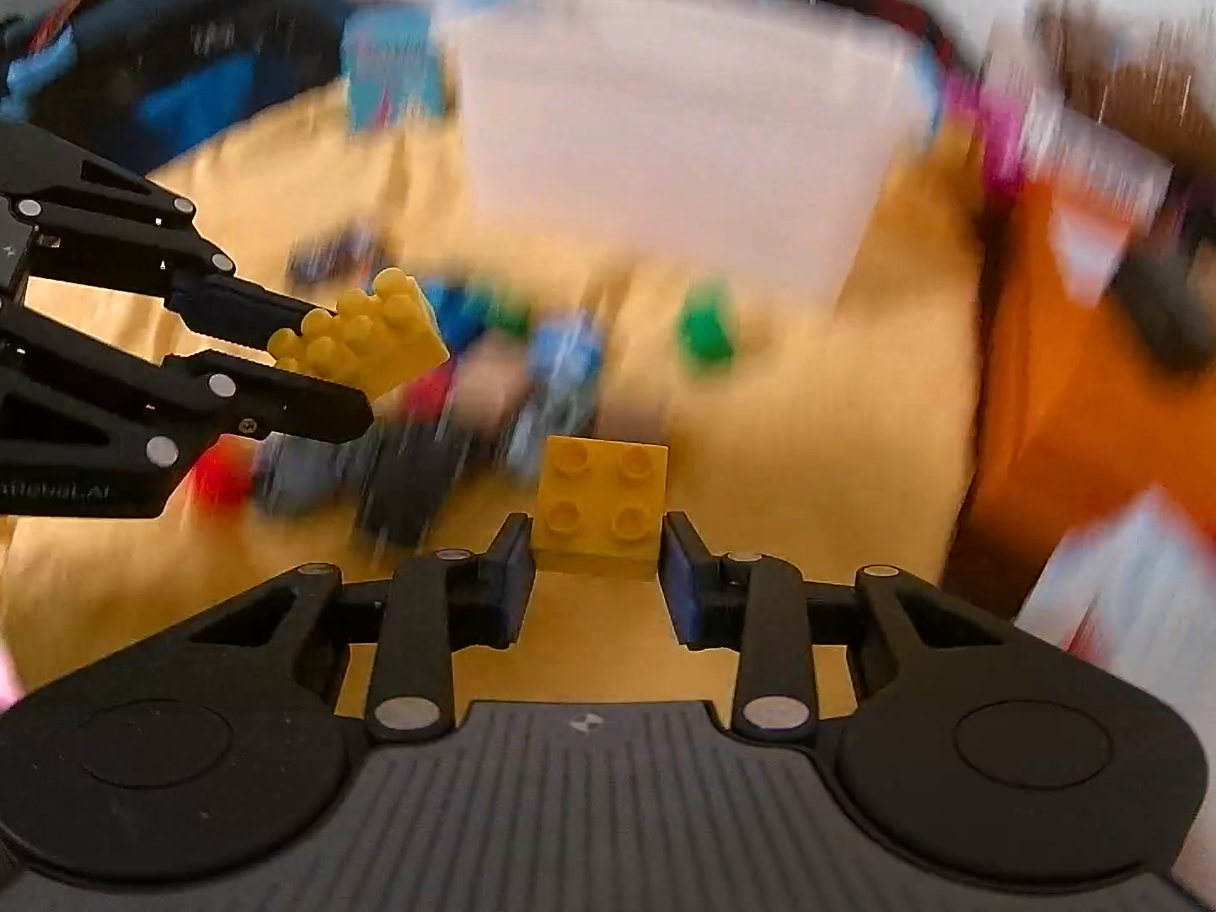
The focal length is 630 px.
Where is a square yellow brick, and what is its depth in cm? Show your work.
Location: (602, 504)
Endpoints: (592, 575), (606, 440)
Apparent span = sqrt((606 - 592)^2 + (575 - 440)^2) = 136 px
True span ≈ 2.8 cm
Distance from the camera = focal length * true span / apparent span = 630 * 2.8 / 136 = 13.0 cm
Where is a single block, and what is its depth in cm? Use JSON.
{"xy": [707, 331], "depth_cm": 28.0}
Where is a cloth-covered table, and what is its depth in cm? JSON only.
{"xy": [815, 424], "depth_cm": 27.3}
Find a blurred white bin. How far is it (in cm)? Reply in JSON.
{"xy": [688, 146], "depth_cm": 28.3}
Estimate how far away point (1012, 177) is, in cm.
39.0
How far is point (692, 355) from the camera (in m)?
0.29
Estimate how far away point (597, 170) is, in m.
0.32
